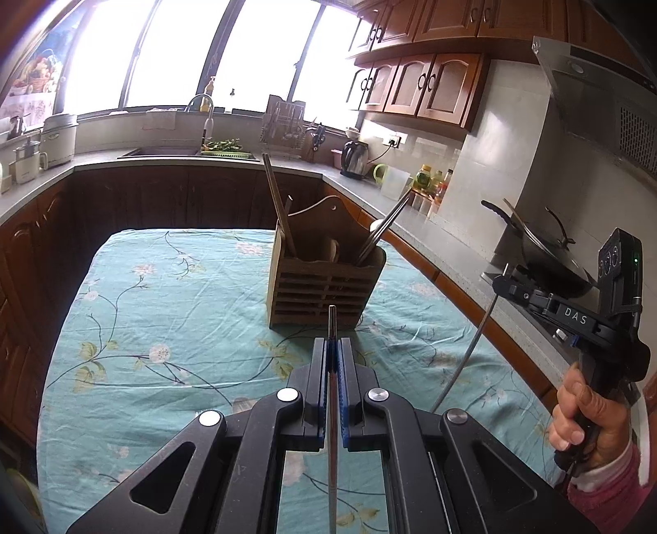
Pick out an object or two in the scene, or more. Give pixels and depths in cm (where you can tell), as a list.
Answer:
- teal floral tablecloth (164, 312): 32.9 cm
- slatted wooden utensil holder (325, 284): 36.1 cm
- kettle (354, 158): 142.7 cm
- thin metal chopstick (333, 325)
- sink (160, 153)
- wok (546, 263)

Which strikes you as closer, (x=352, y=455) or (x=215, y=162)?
(x=352, y=455)

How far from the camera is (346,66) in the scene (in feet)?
5.051

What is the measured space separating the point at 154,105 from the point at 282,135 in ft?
3.317

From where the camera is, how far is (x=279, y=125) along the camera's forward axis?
1.388 m

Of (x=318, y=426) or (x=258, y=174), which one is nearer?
(x=318, y=426)

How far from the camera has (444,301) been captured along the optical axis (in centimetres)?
60.6

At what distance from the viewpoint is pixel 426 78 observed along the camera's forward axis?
99.8cm

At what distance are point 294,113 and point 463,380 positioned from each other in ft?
5.397

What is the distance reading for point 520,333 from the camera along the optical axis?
50.3 cm

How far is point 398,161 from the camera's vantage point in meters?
1.637

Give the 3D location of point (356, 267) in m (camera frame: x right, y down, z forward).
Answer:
(0.034, -0.017, 0.365)

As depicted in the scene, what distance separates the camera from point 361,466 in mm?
235

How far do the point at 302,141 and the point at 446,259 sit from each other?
1267 mm

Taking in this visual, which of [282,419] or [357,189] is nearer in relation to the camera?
[282,419]

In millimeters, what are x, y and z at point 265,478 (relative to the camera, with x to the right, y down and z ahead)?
(-15, 45, 45)

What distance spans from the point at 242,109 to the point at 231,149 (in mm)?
441

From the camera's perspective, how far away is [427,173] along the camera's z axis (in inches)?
54.26
